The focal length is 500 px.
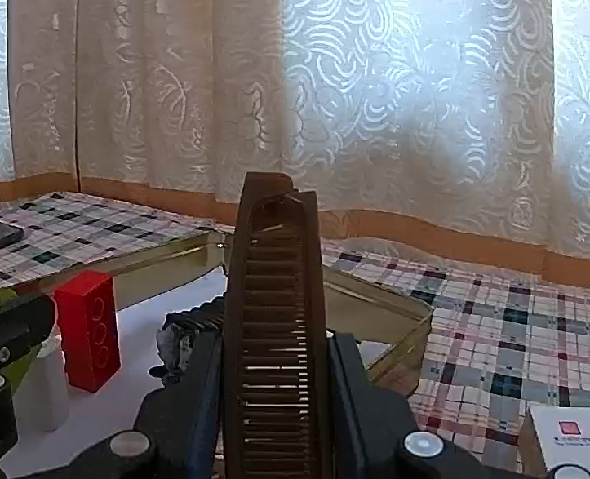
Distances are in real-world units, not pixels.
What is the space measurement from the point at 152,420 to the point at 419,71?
0.452 meters

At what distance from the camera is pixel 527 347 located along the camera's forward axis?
13.48 inches

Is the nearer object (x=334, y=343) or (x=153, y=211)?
(x=334, y=343)

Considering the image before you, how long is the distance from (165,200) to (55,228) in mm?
142

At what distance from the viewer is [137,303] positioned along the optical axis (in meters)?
0.356

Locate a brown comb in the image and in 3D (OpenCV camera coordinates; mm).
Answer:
(277,351), at (-4, 26, 115)

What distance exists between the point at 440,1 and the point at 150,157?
15.11 inches

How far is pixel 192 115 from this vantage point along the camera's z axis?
0.557 m

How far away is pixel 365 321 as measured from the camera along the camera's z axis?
1.075 ft

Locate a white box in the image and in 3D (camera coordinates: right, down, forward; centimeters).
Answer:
(575, 453), at (13.7, 10.4, 20.0)

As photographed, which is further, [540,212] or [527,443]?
[540,212]

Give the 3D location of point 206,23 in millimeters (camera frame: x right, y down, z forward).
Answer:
(-95, -237, 509)

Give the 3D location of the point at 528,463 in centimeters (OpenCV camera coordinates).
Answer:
(12.0, 11.5, 21.8)

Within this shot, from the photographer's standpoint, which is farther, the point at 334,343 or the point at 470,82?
the point at 470,82

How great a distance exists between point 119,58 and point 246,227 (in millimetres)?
514

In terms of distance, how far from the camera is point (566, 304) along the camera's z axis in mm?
408

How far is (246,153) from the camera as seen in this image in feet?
1.764

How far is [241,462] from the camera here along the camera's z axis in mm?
101

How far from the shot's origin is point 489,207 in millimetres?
456
